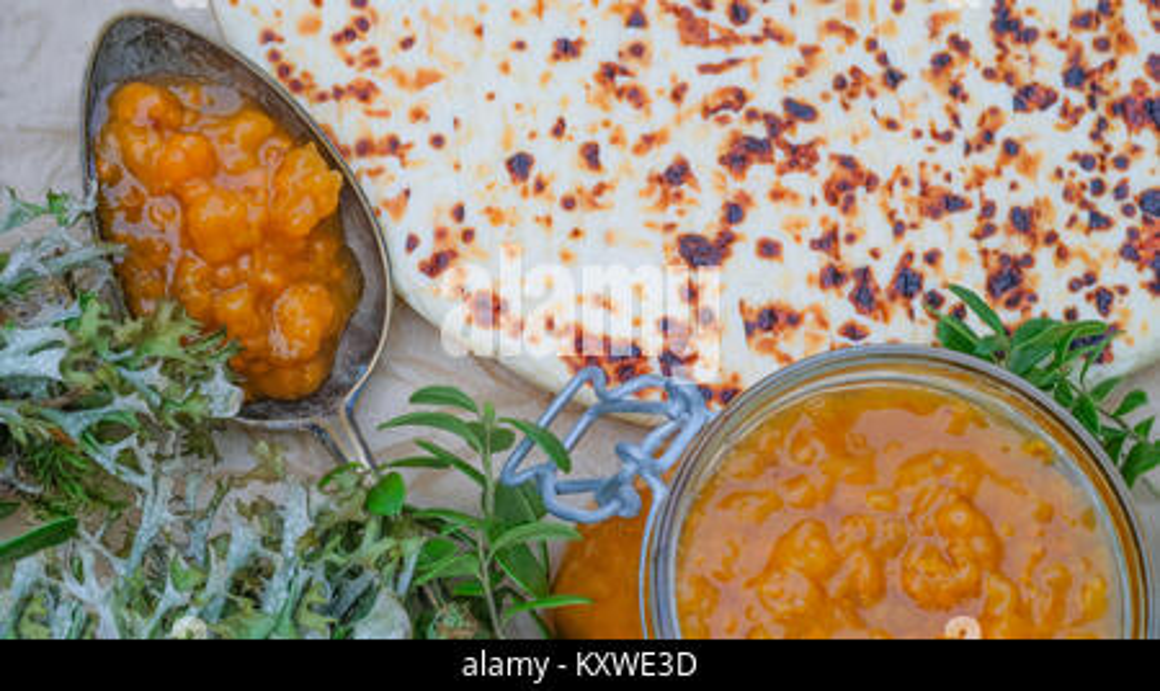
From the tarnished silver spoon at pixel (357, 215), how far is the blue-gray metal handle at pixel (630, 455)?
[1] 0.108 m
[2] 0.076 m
[2] 0.076 m
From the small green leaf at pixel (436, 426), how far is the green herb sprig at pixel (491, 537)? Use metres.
0.020 m
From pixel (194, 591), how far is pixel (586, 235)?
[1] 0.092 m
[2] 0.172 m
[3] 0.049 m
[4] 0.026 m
[1] 0.092 m
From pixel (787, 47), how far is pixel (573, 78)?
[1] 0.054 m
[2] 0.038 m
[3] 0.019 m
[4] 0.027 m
[2] 0.038 m
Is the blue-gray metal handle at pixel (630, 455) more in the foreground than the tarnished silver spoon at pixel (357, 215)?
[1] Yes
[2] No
[1] Yes
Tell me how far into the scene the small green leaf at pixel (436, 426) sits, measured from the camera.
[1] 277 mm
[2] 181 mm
[1] 277 mm
